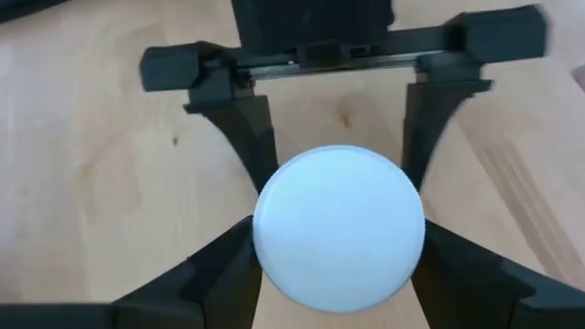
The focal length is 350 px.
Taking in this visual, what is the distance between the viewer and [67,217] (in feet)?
0.851

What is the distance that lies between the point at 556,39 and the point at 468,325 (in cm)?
28.5

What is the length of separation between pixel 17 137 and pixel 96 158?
0.254ft

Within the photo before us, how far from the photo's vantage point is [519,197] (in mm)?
221

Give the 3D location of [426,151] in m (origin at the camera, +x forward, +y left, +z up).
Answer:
(0.168, -0.065, 0.006)

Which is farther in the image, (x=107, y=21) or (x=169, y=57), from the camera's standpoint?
(x=107, y=21)

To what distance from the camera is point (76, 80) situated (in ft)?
1.008

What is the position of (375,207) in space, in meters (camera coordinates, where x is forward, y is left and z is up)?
(0.089, -0.021, -0.011)

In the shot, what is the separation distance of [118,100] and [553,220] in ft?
1.085

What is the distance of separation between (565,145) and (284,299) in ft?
0.703

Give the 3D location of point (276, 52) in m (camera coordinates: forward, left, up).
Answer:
(0.113, 0.005, 0.036)

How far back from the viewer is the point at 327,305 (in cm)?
8.2

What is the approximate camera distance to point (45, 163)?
28.0 centimetres

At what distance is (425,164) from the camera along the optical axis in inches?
6.70

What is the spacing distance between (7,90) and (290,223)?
34.5 cm

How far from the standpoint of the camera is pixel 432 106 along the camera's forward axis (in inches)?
6.09

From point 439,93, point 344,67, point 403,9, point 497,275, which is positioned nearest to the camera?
point 497,275

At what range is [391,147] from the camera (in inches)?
9.68

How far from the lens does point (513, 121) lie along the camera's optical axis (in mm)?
241

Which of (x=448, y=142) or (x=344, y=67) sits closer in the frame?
(x=344, y=67)

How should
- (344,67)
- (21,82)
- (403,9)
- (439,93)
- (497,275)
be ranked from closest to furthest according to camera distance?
(497,275) < (439,93) < (344,67) < (403,9) < (21,82)

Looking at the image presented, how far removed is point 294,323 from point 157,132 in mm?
175

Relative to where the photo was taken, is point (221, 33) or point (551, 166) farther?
point (221, 33)
